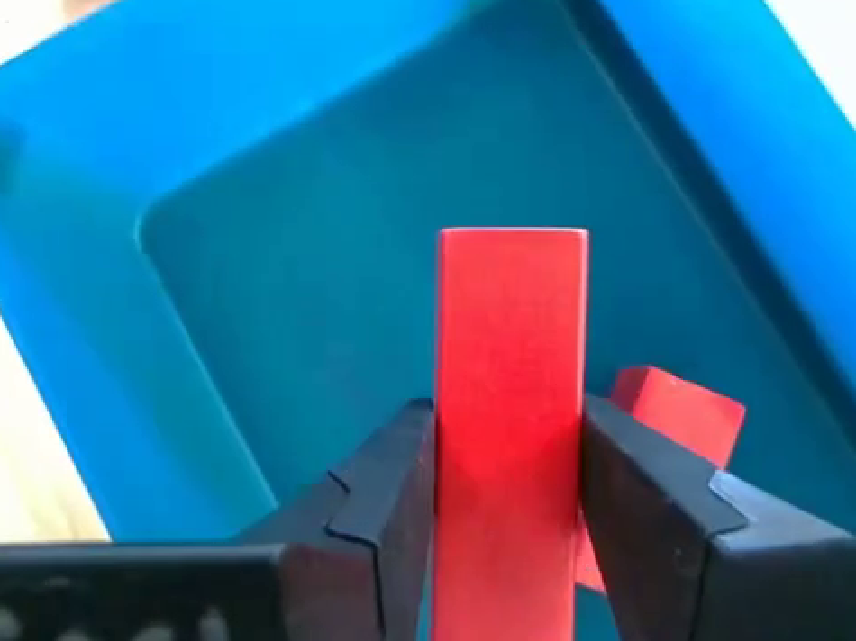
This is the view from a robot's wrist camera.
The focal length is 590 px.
How far are the pincers' tips from the red oblong block at (512, 391)? Tell me briefly. Around 1.9 cm, I'd say.
